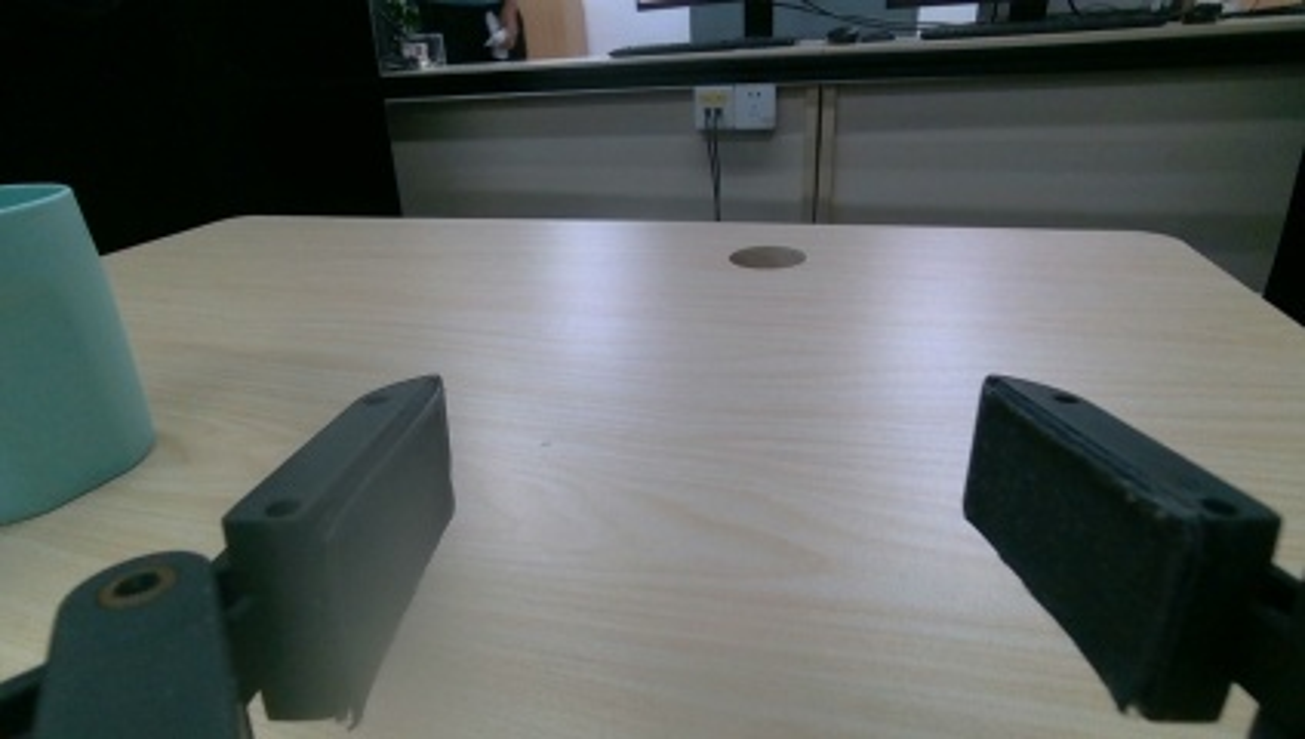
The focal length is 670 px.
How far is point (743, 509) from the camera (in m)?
0.210
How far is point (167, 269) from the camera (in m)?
0.500
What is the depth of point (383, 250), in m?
0.507
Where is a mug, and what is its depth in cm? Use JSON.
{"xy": [75, 411], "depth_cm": 23.3}
